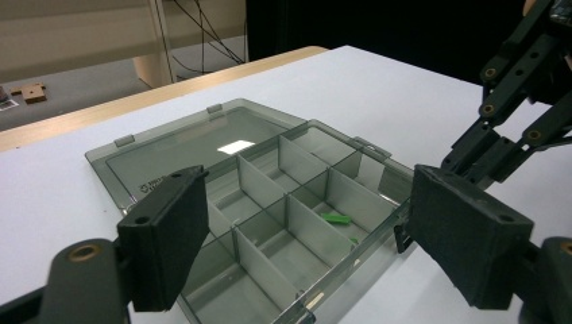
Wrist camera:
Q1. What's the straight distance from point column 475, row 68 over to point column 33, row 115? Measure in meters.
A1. 2.265

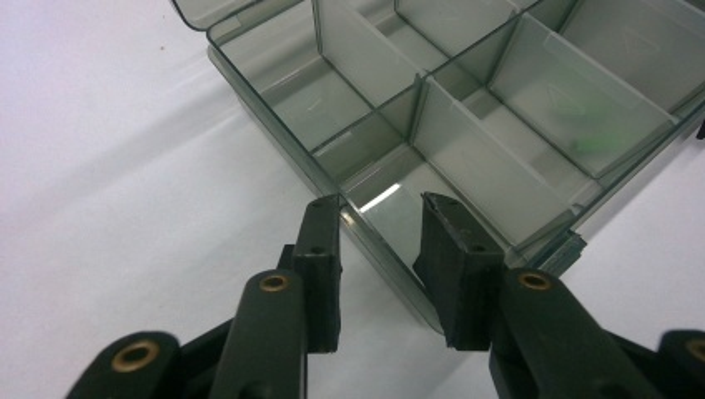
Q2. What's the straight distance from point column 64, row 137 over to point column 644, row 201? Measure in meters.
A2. 0.253

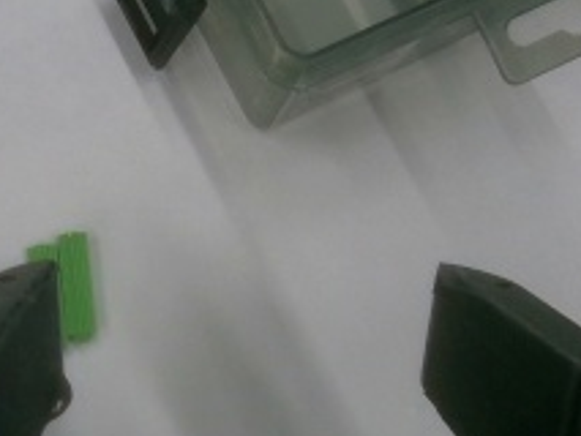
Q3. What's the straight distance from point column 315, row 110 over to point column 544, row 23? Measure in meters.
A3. 0.052

